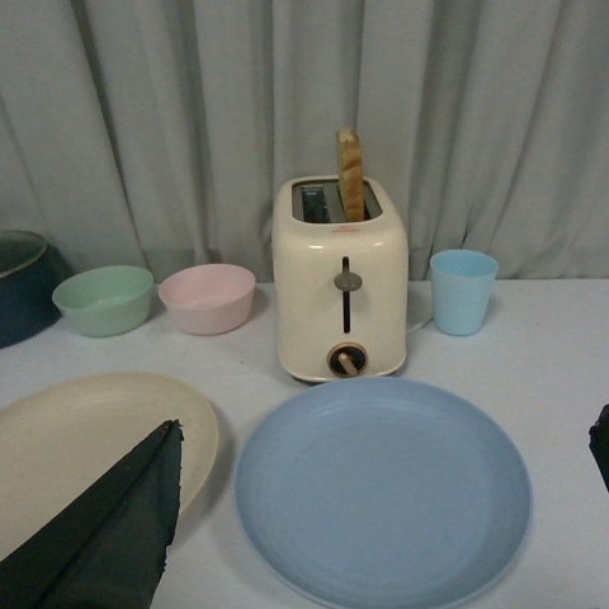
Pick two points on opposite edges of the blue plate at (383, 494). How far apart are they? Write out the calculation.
Physical size ≈ 22.3 cm
Opposite edges: (235, 492), (530, 492)
Size in pixels = 530 - 235 = 295 px
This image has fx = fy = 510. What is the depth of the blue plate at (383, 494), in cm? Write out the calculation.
Distance from the camera = focal length * physical size / size in pixels = 510 * 22.3 / 295 = 38.6 cm
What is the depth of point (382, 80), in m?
0.564
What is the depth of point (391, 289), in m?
0.480
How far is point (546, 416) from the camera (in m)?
0.486
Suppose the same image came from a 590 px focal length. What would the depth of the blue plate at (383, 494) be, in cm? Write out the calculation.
Distance from the camera = focal length * physical size / size in pixels = 590 * 22.3 / 295 = 44.6 cm
